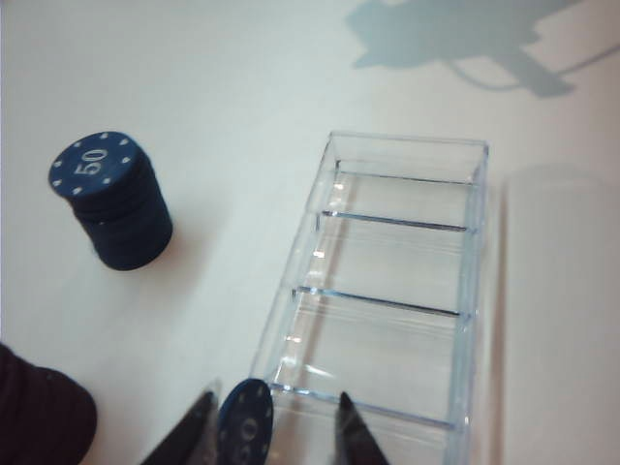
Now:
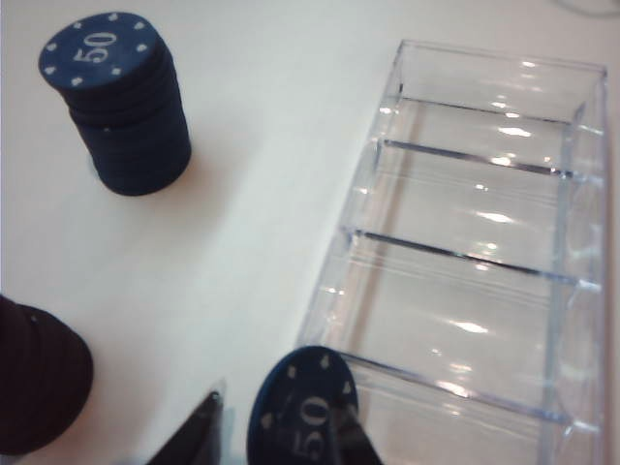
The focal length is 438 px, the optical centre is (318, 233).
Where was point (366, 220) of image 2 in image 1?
[312, 275]
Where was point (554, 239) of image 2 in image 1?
[459, 281]
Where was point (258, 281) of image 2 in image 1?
[226, 333]
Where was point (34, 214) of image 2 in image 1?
[46, 291]
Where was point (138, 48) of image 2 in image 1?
[122, 161]
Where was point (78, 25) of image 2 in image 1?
[78, 144]
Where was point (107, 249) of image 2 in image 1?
[105, 315]
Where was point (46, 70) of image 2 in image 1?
[53, 183]
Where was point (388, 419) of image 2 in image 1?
[328, 437]
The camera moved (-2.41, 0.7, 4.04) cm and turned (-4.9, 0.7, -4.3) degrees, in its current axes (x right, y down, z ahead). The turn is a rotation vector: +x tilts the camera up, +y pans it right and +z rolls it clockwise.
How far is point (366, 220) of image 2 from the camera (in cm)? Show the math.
Match in image 1: (312, 275)
Lens distortion: small
With the camera's turn undone = (312, 275) rotated by (4.9, -0.7, 4.3) degrees = (305, 237)
Shift in x = 305 - 366 = -61 px
Pixels from centre = 305 - 318 = -13 px
Depth = (focal length × move right - pixels from centre × move ahead) / shift = (438 × (-2.41) - (-13) × 4.04) / (-61) = (-1055.58 - (-52.52)) / (-61) = -1003.06 / (-61) = 16.4 cm
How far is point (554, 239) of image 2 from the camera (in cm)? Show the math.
Match in image 1: (459, 281)
Lens distortion: small
With the camera's turn undone = (459, 281) rotated by (4.9, -0.7, 4.3) degrees = (450, 253)
Shift in x = 450 - 554 = -104 px
Pixels from centre = 450 - 318 = 132 px
Depth = (focal length × move right - pixels from centre × move ahead) / shift = (438 × (-2.41) - 132 × 4.04) / (-104) = (-1055.58 - 533.28) / (-104) = -1588.86 / (-104) = 15.3 cm
